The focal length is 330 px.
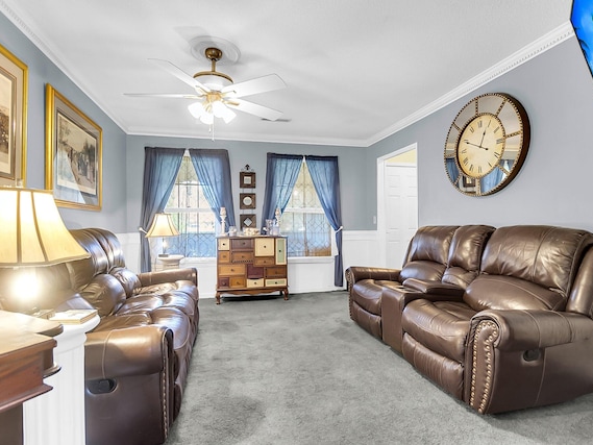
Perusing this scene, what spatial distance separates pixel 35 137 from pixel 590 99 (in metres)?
4.08

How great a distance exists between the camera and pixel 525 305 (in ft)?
7.24

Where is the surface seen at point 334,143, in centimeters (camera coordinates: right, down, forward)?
(64, -135, 565)

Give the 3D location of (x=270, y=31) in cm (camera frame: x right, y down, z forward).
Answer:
(-19, -141, 244)

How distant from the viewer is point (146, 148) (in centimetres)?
494

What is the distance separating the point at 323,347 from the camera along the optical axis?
10.0 ft

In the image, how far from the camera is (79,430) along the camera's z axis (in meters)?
1.12

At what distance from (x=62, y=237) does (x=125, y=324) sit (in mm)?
902

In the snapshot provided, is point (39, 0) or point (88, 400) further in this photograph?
point (39, 0)

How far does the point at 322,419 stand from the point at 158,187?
13.5 feet

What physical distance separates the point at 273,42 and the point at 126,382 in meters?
2.48

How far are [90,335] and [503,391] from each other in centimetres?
219

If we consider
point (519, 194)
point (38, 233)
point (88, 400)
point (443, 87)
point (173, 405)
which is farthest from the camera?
point (443, 87)

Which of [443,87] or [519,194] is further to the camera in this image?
[443,87]

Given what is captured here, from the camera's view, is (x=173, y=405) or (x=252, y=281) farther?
(x=252, y=281)

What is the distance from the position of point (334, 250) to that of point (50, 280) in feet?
14.1

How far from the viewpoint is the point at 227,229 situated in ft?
17.0

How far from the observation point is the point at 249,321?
153 inches

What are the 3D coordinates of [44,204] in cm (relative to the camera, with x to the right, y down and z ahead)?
(-99, -7, 128)

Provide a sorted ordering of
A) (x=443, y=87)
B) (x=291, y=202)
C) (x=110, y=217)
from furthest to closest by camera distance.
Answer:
(x=291, y=202), (x=110, y=217), (x=443, y=87)

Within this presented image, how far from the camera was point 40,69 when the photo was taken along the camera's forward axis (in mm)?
2513

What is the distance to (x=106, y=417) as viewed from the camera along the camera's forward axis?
155 cm

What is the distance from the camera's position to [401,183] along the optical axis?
225 inches
